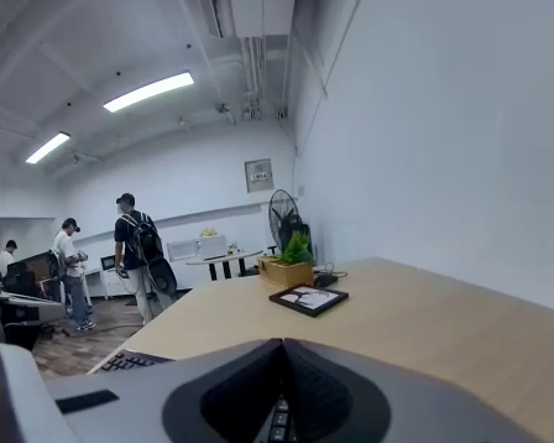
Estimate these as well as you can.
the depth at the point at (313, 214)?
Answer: approx. 2.54 meters
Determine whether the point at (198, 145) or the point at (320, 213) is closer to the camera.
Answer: the point at (320, 213)
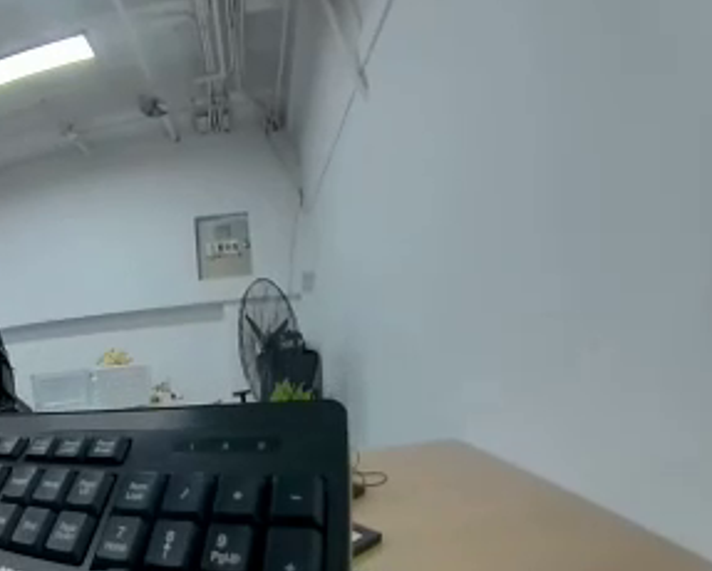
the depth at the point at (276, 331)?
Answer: approx. 2.00 meters
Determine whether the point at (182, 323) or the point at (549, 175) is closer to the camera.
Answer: the point at (549, 175)
